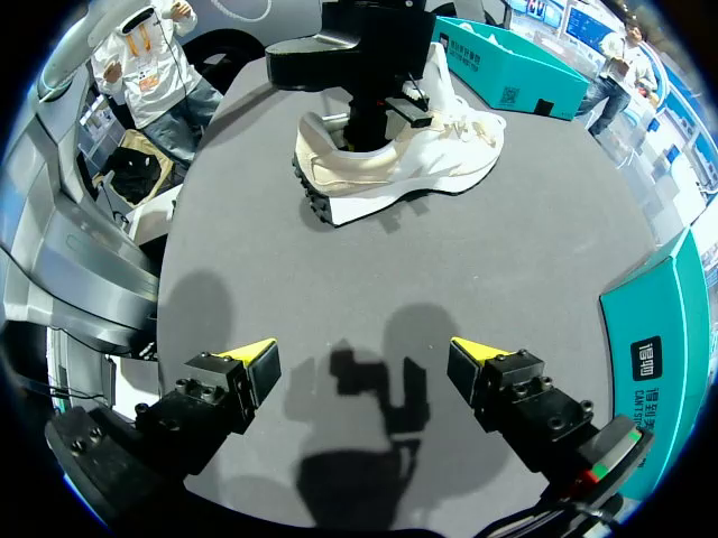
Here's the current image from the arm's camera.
From the lens, point (389, 258) is about 24.9 cm away.
In the real scene, point (379, 407) and point (186, 246) are separated by 32.7 cm, point to point.
The range from the camera to point (532, 395) is 5.1 cm.
Looking through the camera, point (534, 150) is about 31.1 cm away.
From the camera's viewpoint, the closer of point (552, 209) and point (379, 407) is point (379, 407).
The actual distance between point (534, 150) and point (552, 209) is close to 13.2 cm.
